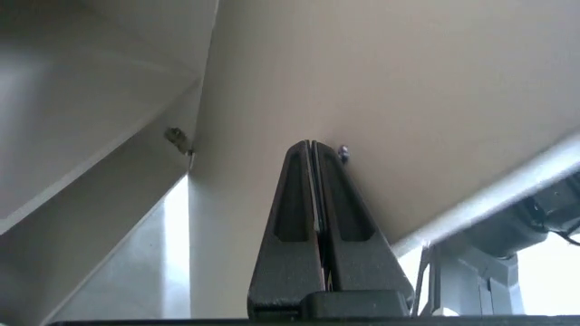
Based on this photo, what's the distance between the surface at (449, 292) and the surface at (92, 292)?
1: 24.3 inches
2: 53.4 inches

1

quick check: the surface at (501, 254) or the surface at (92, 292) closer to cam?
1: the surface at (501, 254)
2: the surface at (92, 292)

1

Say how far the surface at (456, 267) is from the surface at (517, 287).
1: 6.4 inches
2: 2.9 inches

2

